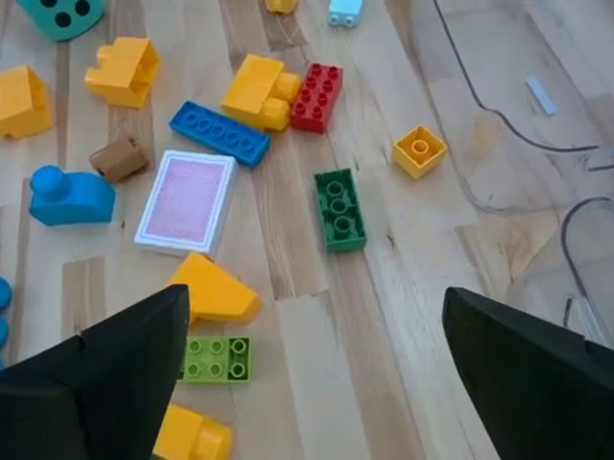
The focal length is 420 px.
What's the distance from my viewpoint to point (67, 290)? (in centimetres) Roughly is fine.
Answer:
34 cm, roughly.
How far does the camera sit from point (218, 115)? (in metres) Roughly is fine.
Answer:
Depth: 0.39 m.
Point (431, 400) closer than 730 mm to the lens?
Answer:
Yes.
